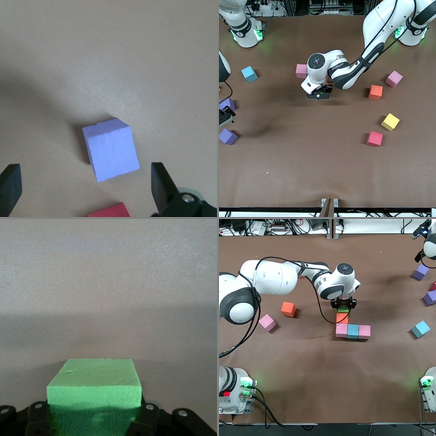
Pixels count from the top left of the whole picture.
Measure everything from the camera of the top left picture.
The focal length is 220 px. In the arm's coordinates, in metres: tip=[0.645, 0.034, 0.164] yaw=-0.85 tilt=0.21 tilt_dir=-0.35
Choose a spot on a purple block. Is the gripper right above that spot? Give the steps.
Purple block: pixel (111, 149)
Where the gripper would land: (72, 123)
Error right in the image: about 0.047 m
Error up in the image: about -0.024 m
Image right, in the arm's axes = (cos(yaw), sin(yaw)) = (cos(-0.85), sin(-0.85)) = (0.660, -0.751)
Image up, in the arm's axes = (-sin(yaw), cos(yaw)) = (0.751, 0.660)
Move = error right * image right + error up * image up = 0.047 * (0.660, -0.751) + (-0.024) * (0.751, 0.660) = (0.013, -0.051) m
New position = tip + move = (0.645, 0.034) + (0.013, -0.051) = (0.658, -0.017) m
Length of the move = sqrt(0.013^2 + (-0.051)^2) = 0.053 m
Lined up (within 0.02 m)? 0.053 >= 0.02, so no
